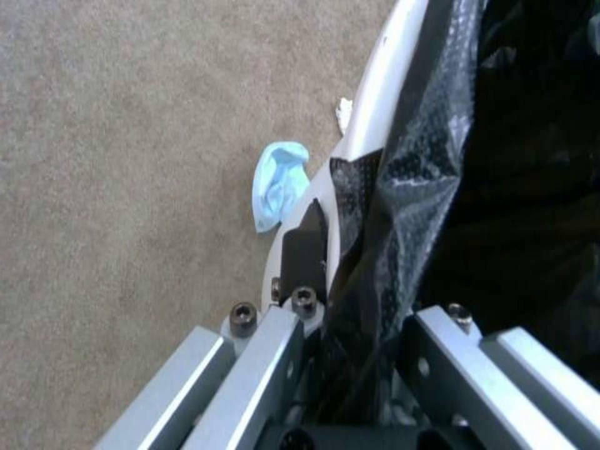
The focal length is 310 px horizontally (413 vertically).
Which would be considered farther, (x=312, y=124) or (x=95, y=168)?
(x=312, y=124)

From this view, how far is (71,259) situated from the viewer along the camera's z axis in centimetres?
30.6

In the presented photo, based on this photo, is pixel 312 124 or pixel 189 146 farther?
pixel 312 124

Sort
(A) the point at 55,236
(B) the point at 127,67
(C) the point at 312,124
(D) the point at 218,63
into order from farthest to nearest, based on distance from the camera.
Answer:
(C) the point at 312,124
(D) the point at 218,63
(B) the point at 127,67
(A) the point at 55,236

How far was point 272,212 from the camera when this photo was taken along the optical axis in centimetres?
39.2

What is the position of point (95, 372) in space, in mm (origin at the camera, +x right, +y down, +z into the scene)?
(-196, 107, 292)

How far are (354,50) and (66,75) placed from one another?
0.494 meters

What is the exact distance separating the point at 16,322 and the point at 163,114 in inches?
8.81

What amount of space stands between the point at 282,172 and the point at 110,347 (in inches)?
9.79

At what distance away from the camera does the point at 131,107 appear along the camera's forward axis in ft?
1.229

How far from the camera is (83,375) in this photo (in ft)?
0.941

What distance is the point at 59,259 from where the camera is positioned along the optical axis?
30.1cm

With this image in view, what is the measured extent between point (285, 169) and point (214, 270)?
14.1 centimetres

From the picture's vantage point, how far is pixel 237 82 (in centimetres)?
46.3

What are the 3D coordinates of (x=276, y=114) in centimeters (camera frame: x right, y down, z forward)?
(-3.6, -12.9, 48.4)

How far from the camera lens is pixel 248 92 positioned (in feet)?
1.537

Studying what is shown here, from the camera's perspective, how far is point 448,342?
0.078 metres

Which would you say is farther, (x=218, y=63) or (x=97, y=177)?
(x=218, y=63)

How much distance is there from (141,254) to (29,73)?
0.620 ft

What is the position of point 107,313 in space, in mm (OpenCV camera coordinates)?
(-194, 68, 309)

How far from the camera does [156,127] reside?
38.4 cm

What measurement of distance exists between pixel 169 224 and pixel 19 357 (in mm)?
158

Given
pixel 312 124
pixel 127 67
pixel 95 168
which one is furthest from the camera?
pixel 312 124
